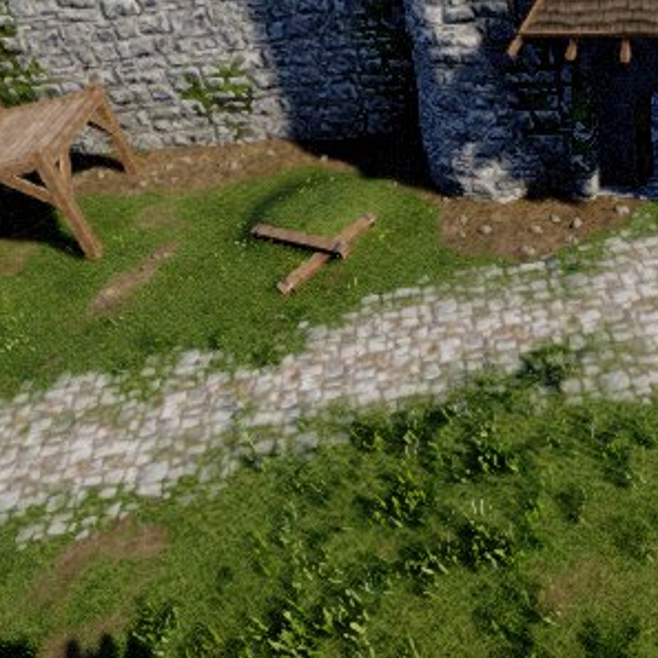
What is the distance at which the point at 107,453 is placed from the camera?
14.8 meters

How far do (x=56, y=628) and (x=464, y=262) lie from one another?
9.56 metres

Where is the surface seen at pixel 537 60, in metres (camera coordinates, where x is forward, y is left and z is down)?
(14.37, -4.57, -5.89)

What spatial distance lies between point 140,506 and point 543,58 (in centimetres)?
1167

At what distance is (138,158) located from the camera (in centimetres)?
2303

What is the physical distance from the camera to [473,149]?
16470 mm

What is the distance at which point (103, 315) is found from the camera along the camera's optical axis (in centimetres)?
1805

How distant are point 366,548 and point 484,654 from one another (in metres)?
2.34

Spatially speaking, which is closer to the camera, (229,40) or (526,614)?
(526,614)

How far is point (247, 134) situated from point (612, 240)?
12033mm

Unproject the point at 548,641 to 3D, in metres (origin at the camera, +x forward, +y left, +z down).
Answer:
(9.85, -2.90, 3.90)

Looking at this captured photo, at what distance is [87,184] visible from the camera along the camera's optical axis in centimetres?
2256

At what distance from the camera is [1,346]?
18.4 m

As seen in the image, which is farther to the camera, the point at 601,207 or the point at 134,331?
the point at 134,331

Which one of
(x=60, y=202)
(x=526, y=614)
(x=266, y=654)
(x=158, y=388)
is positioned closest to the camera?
(x=526, y=614)

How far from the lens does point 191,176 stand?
21.8m

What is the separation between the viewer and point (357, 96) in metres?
19.7

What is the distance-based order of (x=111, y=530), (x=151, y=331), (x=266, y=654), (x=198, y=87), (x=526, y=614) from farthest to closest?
(x=198, y=87)
(x=151, y=331)
(x=111, y=530)
(x=266, y=654)
(x=526, y=614)

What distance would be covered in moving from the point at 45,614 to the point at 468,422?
23.2ft

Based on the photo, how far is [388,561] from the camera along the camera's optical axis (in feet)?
36.8

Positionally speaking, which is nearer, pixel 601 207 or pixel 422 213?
pixel 601 207

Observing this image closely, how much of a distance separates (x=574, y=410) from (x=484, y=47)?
817 cm

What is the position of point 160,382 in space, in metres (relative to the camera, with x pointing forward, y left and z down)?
(15.78, 3.32, 0.90)
